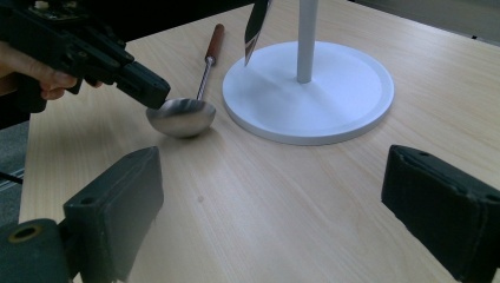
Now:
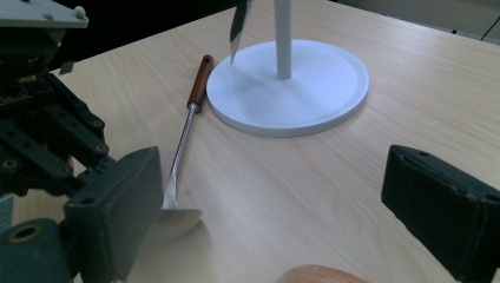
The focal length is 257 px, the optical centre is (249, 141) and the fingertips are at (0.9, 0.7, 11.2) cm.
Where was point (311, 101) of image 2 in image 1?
[332, 109]
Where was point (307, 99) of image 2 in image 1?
[327, 106]
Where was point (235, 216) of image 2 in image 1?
[250, 228]
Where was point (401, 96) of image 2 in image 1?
[428, 107]
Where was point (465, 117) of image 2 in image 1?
[496, 133]
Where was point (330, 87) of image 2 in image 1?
[353, 94]
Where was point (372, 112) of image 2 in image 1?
[396, 123]
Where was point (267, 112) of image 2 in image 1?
[285, 118]
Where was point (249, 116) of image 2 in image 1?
[266, 121]
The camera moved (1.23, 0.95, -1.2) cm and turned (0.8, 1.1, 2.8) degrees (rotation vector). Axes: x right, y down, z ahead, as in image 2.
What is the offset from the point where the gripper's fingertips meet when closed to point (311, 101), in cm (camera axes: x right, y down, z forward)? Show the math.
Match in image 1: (332, 109)
Lens distortion: small
With the camera's turn undone = (332, 109) rotated by (-0.8, -1.1, -2.8) degrees = (325, 109)
Disparity in x = 325 - 311 = 14 px
Pixels from centre = 325 - 249 = 76 px
Depth = (focal length × move right - pixels from centre × move ahead) / disparity = (257 × 1.23 - 76 × (-1.2)) / 14 = (316.11 - (-91.2)) / 14 = 407.31 / 14 = 29.1 cm
Right of the camera ≈ 7.1 cm
Down from the camera ≈ -4.4 cm
Offset = (right, down, depth) - fingertips = (7.1, -4.4, 29.1) - (0.9, 0.7, 11.2) = (6.2, -5.1, 17.9) cm
Would closing now pinch that exact spot? no
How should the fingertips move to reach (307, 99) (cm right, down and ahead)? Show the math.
Match in image 1: (327, 106)
Lens distortion: small
With the camera's turn undone = (327, 106) rotated by (-0.8, -1.1, -2.8) degrees = (320, 106)
Disparity in x = 320 - 307 = 13 px
Pixels from centre = 320 - 249 = 71 px
Depth = (focal length × move right - pixels from centre × move ahead) / disparity = (257 × 1.23 - 71 × (-1.2)) / 13 = (316.11 - (-85.2)) / 13 = 401.31 / 13 = 30.9 cm
Right of the camera = (x - centre x) × depth / focal length = (307 - 249) × 30.9 / 257 = 7.0 cm
Down from the camera = (y - centre y) × depth / focal length = (99 - 141) × 30.9 / 257 = -5.0 cm
Offset = (right, down, depth) - fingertips = (7.0, -5.0, 30.9) - (0.9, 0.7, 11.2) = (6.1, -5.7, 19.7) cm
Would closing now pinch that exact spot? no
